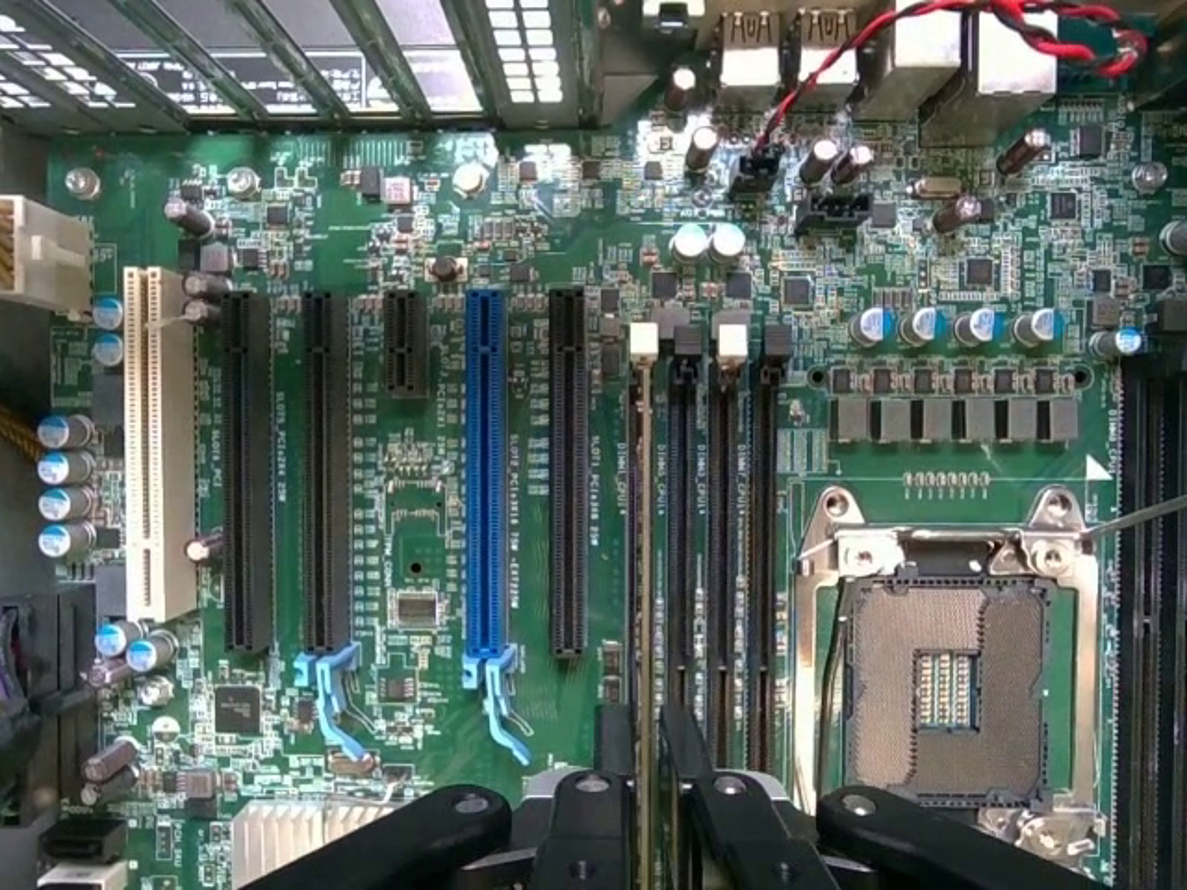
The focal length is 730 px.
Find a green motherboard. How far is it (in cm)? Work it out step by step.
Pixel: (674, 471)
Opposite edges: (195, 498), (1117, 487)
Apparent size = sqrt((1117 - 195)^2 + (498 - 487)^2) = 922 px
Real size ≈ 23.6 cm
Depth = focal length * real size / apparent size = 730 * 23.6 / 922 = 18.7 cm
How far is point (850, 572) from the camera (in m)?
0.18
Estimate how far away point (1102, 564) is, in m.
0.18
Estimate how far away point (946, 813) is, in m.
0.18
